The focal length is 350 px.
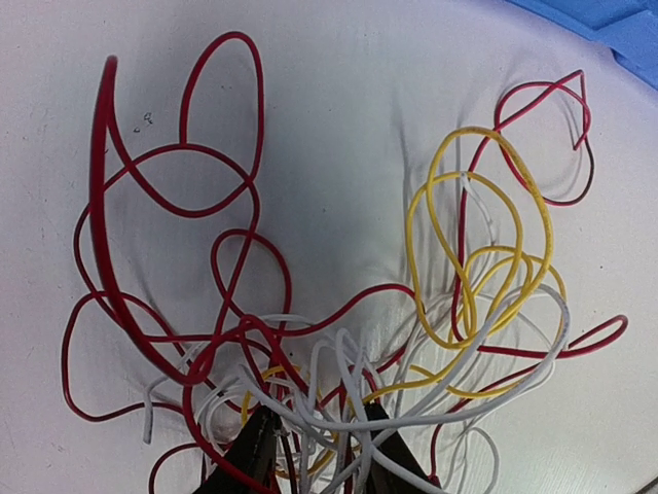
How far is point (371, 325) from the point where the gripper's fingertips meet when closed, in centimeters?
4.0

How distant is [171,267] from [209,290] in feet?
0.05

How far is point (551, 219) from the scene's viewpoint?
12.9cm

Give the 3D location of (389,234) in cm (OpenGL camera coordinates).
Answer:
(2.4, 0.2, -11.9)

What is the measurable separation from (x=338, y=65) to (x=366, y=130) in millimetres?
26

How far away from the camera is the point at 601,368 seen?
0.14m

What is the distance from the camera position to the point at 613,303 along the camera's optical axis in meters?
0.14

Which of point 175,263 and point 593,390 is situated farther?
point 593,390

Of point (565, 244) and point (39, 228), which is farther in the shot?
point (565, 244)

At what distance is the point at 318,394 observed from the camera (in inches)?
4.61

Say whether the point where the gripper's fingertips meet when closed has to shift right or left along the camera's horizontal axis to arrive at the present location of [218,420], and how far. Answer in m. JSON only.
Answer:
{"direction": "left", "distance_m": 0.037}

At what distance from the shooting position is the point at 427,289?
12.2cm

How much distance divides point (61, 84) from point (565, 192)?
0.21m

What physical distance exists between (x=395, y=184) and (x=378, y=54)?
0.05 m

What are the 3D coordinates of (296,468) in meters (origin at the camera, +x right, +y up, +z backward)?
(-0.008, -0.079, -0.104)

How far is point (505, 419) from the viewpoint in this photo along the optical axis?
0.13 metres

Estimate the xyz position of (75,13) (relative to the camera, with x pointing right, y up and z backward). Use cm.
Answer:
(-9.9, 9.2, -9.7)

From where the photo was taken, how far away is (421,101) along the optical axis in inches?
4.64

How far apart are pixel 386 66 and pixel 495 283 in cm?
9.3

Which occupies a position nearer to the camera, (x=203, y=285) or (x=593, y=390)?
(x=203, y=285)

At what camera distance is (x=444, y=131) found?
0.12 m

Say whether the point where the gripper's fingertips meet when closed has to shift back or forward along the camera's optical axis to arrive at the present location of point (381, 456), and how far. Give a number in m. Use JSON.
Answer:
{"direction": "back", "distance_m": 0.027}

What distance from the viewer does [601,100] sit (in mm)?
131

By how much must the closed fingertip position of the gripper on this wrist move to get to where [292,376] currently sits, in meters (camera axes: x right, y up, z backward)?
(-0.008, 0.008, -0.017)

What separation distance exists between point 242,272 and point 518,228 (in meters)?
0.11
